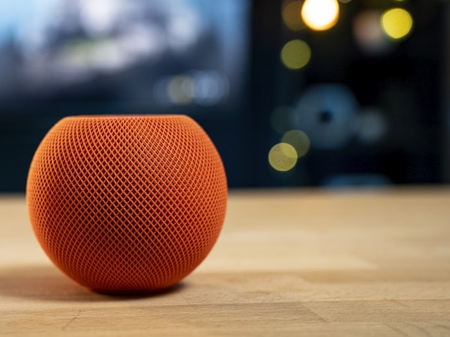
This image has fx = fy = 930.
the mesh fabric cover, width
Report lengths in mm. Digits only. 98
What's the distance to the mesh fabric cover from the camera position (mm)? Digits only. 449
